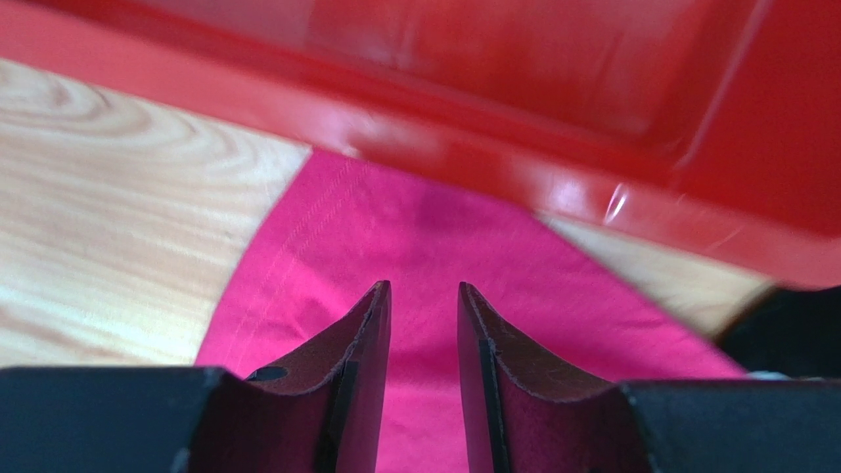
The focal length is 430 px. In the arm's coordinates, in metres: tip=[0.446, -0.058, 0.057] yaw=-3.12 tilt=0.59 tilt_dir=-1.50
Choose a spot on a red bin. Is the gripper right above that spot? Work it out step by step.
Red bin: at (552, 187)
Going straight down, the gripper lands at: (428, 255)
Gap right in the picture ≈ 0.032 m
Gap up in the picture ≈ 0.044 m
Picture right, in the arm's axes = (cos(yaw), sin(yaw)) = (cos(-3.12), sin(-3.12)) = (-1.000, -0.022)
Picture up, in the arm's axes = (-sin(yaw), cos(yaw)) = (0.022, -1.000)
Move = gap right × picture right + gap up × picture up = 0.032 × (-1.000, -0.022) + 0.044 × (0.022, -1.000) = (-0.031, -0.045) m
New position = tip + move = (0.446, -0.058) + (-0.031, -0.045) = (0.415, -0.103) m
Distance to move = √((-0.031)² + (-0.045)²) = 0.055 m
Lined up (within 0.02 m)? 0.055 ≥ 0.02, so no
